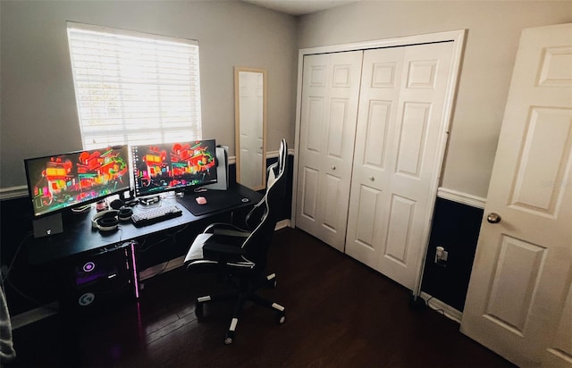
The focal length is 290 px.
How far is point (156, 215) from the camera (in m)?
1.975
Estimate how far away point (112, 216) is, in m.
1.914
